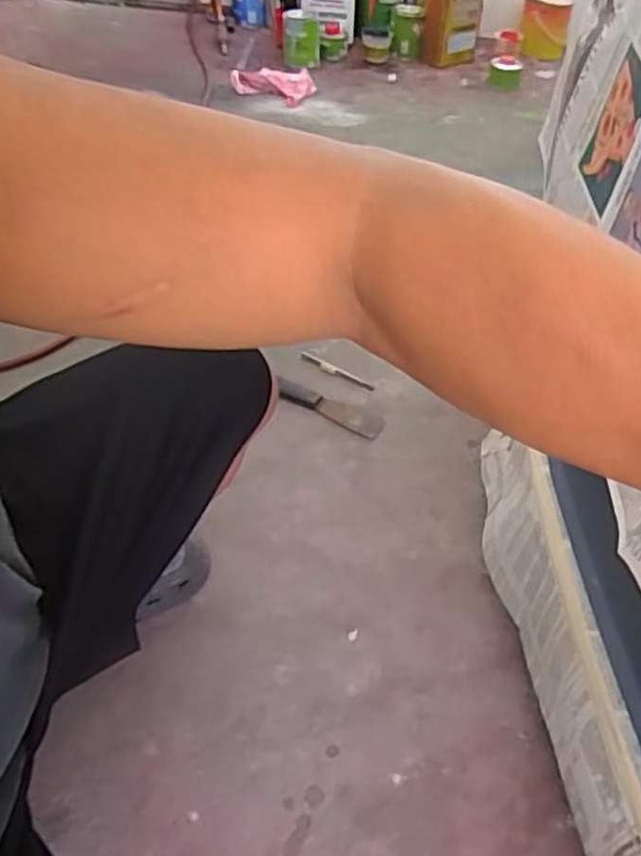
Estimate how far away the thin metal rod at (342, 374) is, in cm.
116.7
